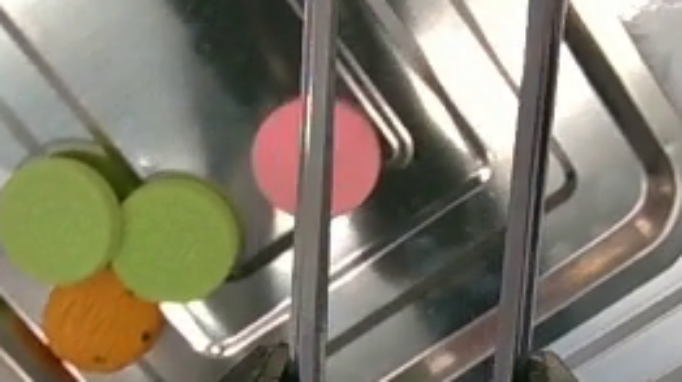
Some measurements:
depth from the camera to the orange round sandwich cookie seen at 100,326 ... 36.6 centimeters
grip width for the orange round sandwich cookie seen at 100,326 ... 3.9 centimeters
